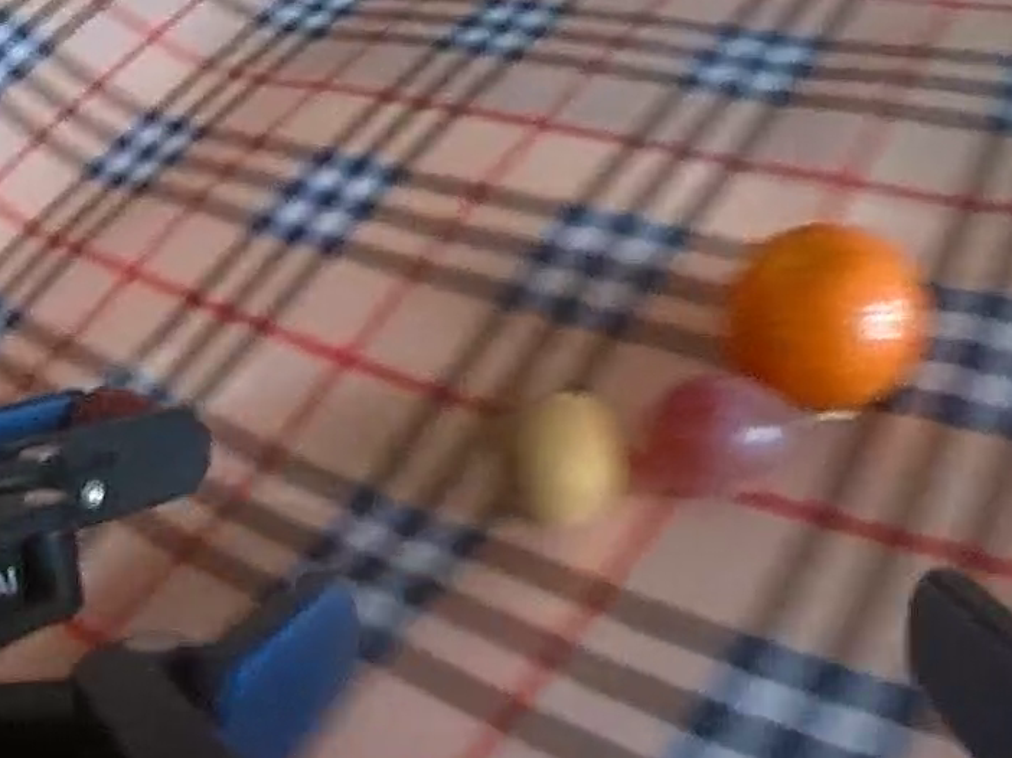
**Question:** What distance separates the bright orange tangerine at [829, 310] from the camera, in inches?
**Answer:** 8.5

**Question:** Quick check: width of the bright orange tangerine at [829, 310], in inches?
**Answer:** 1.6

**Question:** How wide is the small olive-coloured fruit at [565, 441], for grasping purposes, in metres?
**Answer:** 0.023

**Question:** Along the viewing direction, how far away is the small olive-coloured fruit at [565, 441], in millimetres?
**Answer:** 214

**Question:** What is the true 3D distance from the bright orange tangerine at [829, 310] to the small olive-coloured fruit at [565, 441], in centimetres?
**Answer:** 5.9

